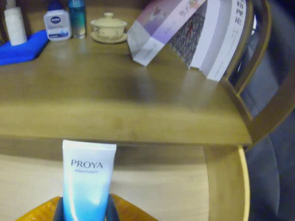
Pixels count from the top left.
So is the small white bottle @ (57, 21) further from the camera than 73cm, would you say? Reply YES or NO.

NO

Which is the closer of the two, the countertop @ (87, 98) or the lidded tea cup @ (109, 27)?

Of the countertop @ (87, 98) and the lidded tea cup @ (109, 27), the shallower in depth is the countertop.

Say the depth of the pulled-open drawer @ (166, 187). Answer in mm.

The pulled-open drawer @ (166, 187) appears at a camera distance of 274mm.

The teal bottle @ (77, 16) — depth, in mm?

The teal bottle @ (77, 16) is at a depth of 320mm.

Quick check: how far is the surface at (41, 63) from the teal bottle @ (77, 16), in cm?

From the surface at (41, 63) to the teal bottle @ (77, 16) it is 17.5cm.

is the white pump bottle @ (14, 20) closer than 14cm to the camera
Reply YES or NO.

NO

